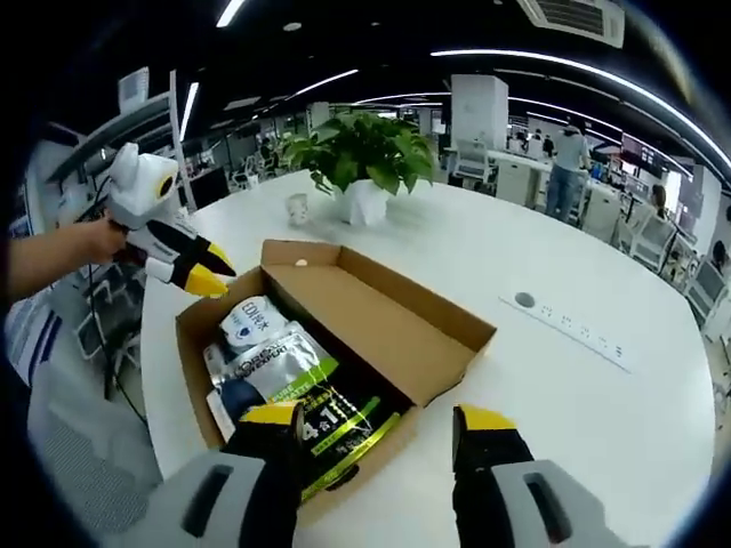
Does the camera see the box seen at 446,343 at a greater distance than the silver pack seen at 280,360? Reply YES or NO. YES
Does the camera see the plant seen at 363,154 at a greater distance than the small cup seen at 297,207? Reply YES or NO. NO
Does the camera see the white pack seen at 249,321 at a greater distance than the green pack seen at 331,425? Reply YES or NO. YES
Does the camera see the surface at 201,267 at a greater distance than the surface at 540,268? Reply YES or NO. NO
